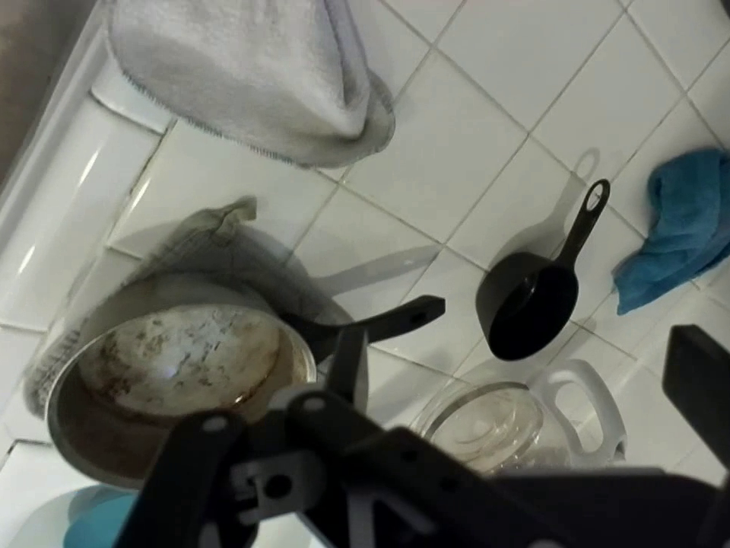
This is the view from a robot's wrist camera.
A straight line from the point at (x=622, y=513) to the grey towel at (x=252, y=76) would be three hundred twenty-two millimetres long.
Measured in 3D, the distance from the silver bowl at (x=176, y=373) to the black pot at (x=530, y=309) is three hundred twenty-four millimetres.
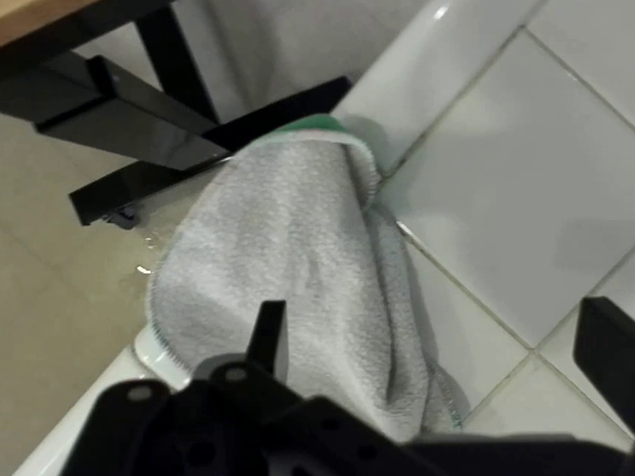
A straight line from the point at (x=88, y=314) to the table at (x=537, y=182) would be one thousand two hundred fifty-three millimetres long.
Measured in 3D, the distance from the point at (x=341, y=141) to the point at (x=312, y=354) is one hundred seven millimetres.
